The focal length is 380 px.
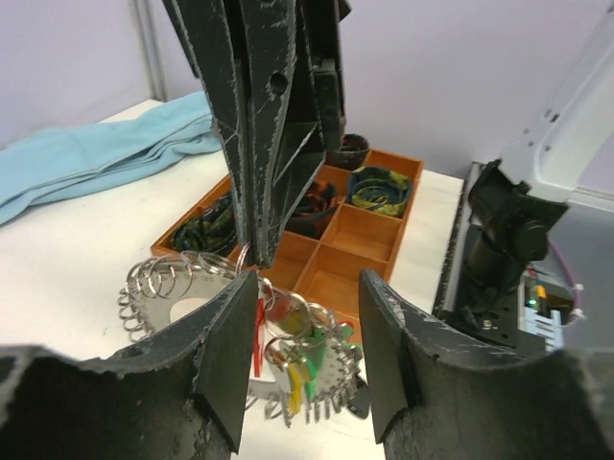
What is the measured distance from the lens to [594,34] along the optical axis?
305mm

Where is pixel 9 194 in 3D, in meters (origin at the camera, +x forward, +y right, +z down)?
(0.512, -0.420, -0.049)

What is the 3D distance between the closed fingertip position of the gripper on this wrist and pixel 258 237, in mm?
32

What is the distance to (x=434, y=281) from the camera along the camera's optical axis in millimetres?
468

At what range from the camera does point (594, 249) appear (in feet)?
1.735

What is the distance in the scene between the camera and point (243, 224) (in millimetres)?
166

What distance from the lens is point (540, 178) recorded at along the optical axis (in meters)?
0.343

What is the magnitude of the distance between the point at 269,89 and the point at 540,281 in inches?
18.18

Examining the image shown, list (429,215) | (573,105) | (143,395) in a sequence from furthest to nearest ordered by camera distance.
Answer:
(429,215), (573,105), (143,395)

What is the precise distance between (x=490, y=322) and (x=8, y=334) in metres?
0.503

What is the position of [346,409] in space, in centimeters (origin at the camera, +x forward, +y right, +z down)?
(33.7, 3.1, 16.4)

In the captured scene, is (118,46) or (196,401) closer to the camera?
(196,401)

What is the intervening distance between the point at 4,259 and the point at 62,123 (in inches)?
14.32

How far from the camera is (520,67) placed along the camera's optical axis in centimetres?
58.4

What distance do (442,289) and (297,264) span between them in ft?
0.592

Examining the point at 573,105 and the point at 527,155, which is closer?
the point at 573,105

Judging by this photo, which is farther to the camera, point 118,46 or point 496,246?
point 118,46

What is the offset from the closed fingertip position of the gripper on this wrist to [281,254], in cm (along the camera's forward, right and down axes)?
(31.9, -3.7, 1.2)

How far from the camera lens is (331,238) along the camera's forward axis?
1.586 feet

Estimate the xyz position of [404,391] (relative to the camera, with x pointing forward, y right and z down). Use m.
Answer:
(0.078, 0.019, 0.034)

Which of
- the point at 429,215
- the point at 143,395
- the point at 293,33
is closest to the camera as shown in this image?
the point at 143,395

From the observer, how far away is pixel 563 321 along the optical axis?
1.403 ft

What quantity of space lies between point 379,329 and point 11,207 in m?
0.590

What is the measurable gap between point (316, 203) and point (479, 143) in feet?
1.229

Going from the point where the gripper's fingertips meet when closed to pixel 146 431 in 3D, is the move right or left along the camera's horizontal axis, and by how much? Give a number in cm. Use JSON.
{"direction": "left", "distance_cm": 2.3}

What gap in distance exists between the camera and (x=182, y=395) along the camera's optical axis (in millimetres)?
63

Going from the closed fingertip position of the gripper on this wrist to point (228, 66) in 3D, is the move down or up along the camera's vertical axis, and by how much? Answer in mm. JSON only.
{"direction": "up", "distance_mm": 86}
